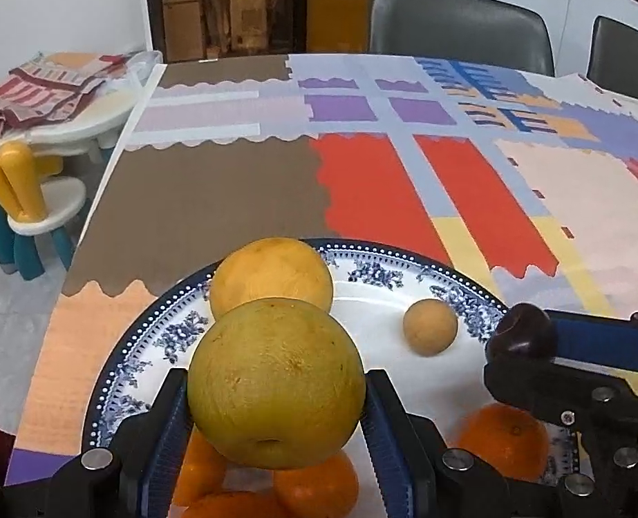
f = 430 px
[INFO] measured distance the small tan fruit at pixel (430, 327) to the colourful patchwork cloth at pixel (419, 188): 14.9 cm
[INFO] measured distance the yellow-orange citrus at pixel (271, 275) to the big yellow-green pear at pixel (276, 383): 8.1 cm
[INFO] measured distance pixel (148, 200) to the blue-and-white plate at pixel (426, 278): 19.2 cm
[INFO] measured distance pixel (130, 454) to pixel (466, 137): 38.6 cm
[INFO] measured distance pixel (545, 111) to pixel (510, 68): 20.2 cm
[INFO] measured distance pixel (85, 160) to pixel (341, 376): 123.0 cm
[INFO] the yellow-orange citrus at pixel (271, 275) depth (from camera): 16.6 cm
